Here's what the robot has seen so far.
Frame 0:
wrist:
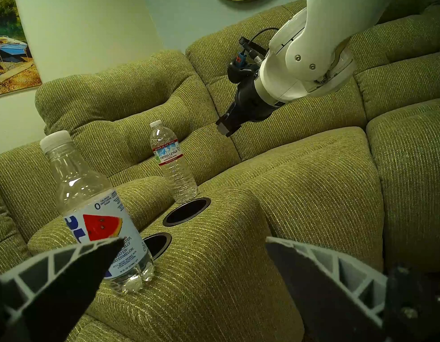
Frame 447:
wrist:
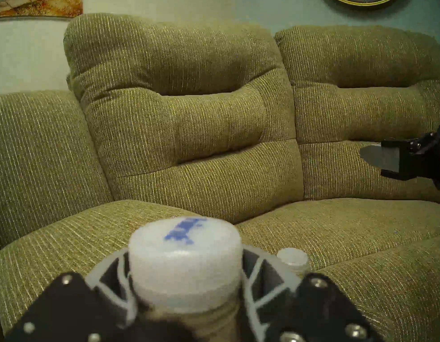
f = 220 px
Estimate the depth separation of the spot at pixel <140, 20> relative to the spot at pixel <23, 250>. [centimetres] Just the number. 29.8
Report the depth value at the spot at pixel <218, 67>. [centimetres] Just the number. 67.5
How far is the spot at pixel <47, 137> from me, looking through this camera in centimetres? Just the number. 45.0
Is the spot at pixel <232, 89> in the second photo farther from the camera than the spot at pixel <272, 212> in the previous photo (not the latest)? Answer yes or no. yes
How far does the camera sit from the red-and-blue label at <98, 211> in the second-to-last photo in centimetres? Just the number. 21.4
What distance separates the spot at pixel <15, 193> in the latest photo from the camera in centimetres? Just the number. 37.5
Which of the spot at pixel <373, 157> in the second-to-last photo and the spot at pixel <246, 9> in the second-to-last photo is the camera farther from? spot at pixel <246, 9> in the second-to-last photo
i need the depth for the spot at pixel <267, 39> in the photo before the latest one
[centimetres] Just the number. 100.4
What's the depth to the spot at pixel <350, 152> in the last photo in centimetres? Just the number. 75.4
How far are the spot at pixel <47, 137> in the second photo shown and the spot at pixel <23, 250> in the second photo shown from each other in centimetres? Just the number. 30.5
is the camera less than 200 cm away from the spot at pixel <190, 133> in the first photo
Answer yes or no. yes
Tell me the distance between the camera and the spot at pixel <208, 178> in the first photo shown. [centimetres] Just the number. 92.2
